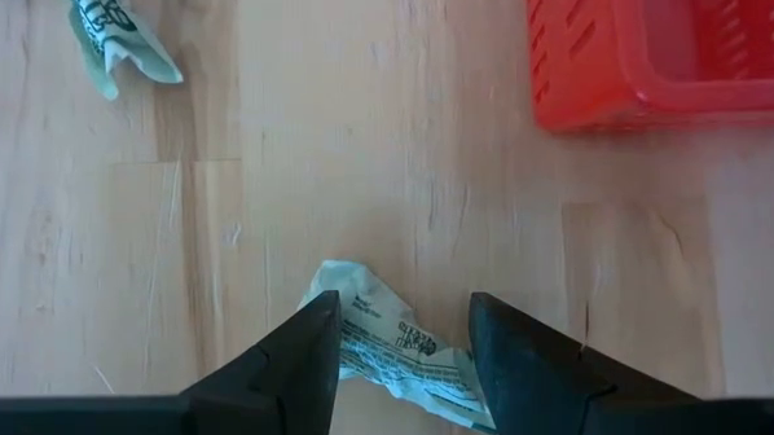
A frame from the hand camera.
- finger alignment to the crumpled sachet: Left by 0.4 cm, down by 0.7 cm
